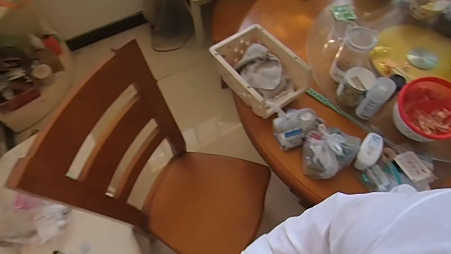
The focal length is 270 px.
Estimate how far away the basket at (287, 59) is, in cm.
85.0
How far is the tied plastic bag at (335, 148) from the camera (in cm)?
73.2
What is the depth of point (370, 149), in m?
0.717
